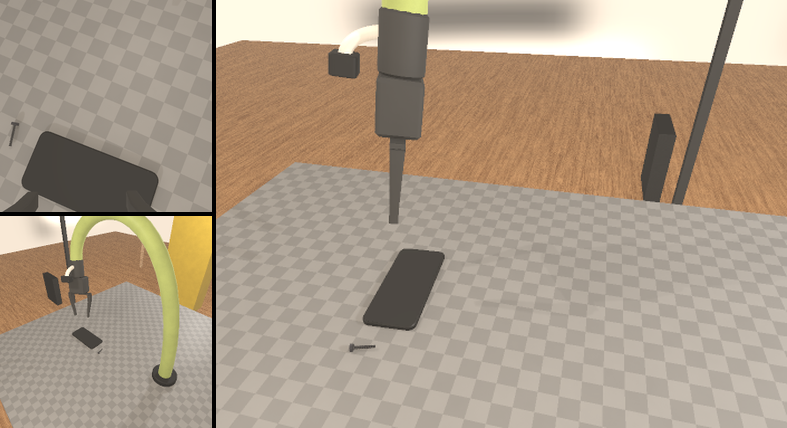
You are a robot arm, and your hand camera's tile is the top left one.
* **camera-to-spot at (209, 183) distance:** 26.8 cm
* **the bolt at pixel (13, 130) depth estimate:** 29.2 cm
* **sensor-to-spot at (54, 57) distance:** 31.6 cm
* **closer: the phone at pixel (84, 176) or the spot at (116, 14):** the phone at pixel (84, 176)
